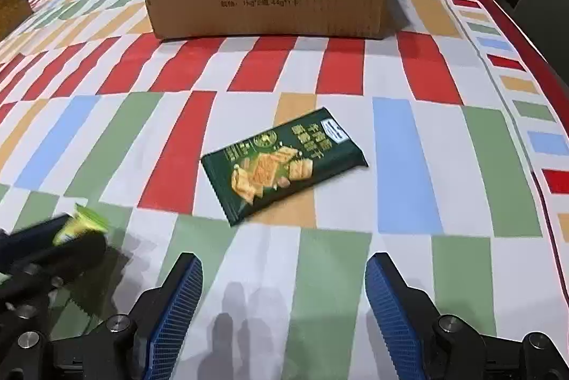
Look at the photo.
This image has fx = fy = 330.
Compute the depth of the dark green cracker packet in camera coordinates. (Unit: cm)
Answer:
The dark green cracker packet appears at a camera distance of 18.6cm.
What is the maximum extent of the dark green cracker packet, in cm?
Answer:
Tip to tip, the dark green cracker packet measures about 8.3cm.
